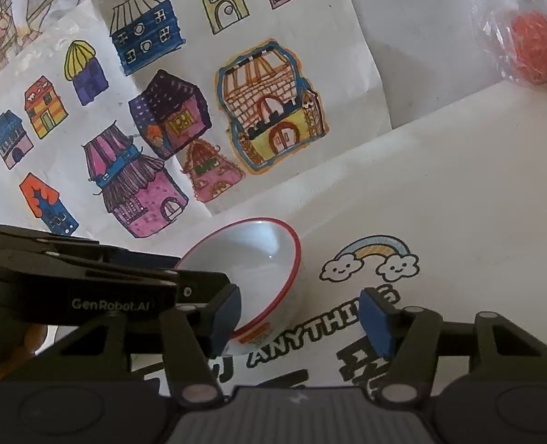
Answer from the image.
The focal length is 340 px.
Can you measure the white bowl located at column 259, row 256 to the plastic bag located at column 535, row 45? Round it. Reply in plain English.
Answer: The Euclidean distance from the white bowl located at column 259, row 256 to the plastic bag located at column 535, row 45 measures 12 inches.
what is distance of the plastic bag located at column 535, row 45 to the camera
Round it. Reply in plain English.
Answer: The camera sees the plastic bag located at column 535, row 45 at a depth of 8 inches.
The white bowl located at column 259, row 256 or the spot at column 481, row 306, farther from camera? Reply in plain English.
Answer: Between the white bowl located at column 259, row 256 and the spot at column 481, row 306, the object deeper in the scene is the white bowl located at column 259, row 256.
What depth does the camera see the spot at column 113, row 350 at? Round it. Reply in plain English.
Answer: The photo places the spot at column 113, row 350 at a depth of 3 inches.
